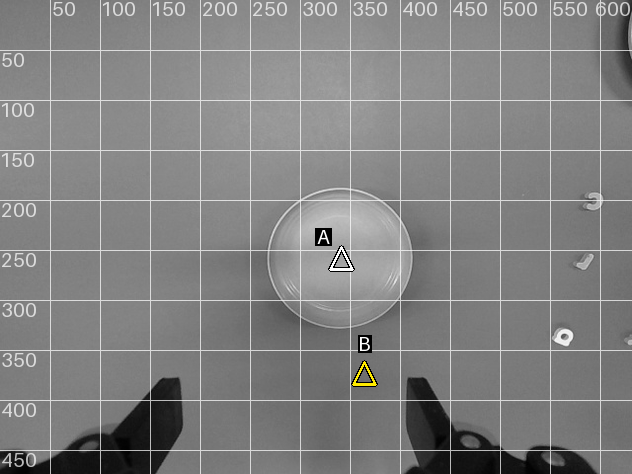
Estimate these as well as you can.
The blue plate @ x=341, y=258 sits twenty-one inches from the camera.
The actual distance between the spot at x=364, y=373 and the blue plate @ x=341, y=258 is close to seven inches.
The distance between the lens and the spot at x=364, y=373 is twenty-three inches.
